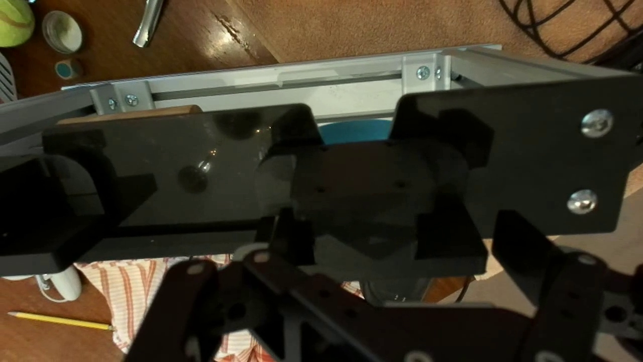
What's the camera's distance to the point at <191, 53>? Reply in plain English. 431 mm, roughly.
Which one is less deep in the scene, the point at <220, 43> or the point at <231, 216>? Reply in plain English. The point at <231, 216>, by the look of it.
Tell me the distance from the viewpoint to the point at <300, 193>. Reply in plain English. Its depth is about 149 mm.
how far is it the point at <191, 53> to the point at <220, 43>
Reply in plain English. About 38 mm.
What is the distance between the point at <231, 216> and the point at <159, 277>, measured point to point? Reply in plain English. About 389 mm.
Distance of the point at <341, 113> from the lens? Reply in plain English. 413 mm, roughly.
